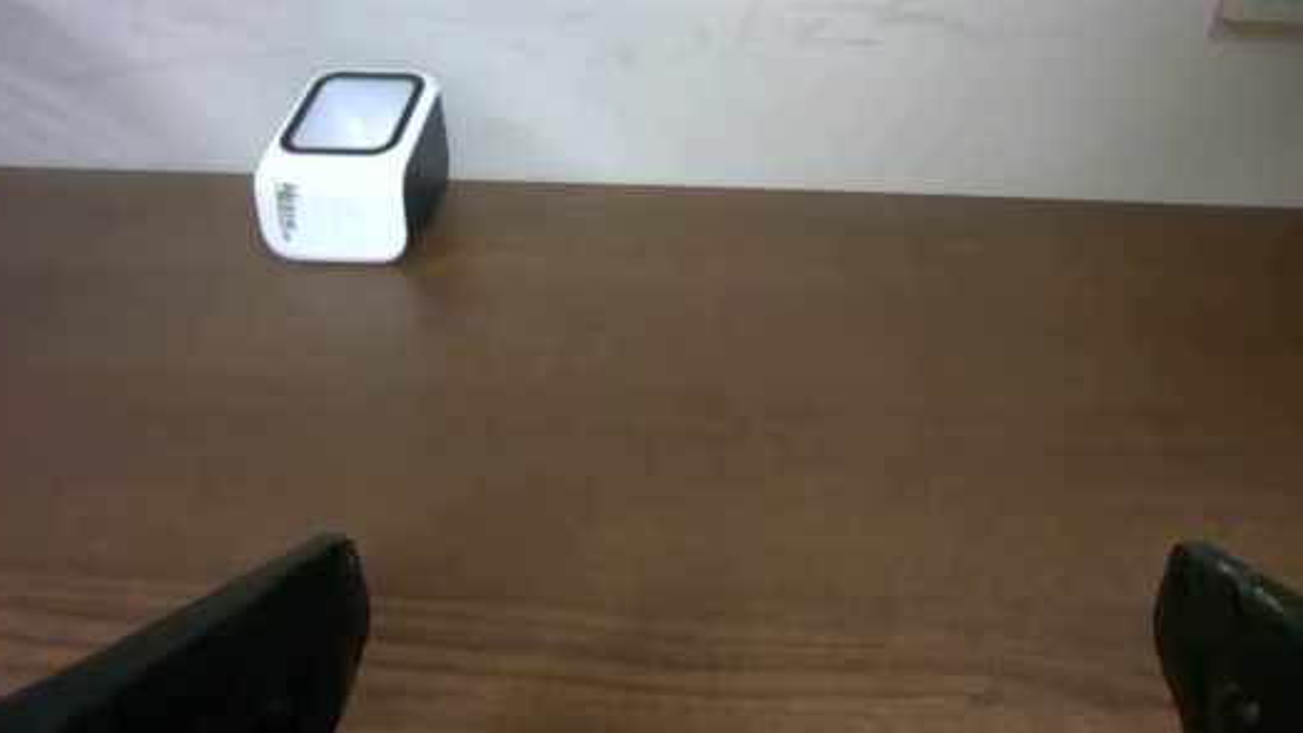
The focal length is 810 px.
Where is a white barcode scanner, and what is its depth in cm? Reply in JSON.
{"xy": [352, 173], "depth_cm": 48.5}
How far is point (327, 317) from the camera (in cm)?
45.5
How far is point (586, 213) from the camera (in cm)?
58.7
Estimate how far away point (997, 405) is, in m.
0.404
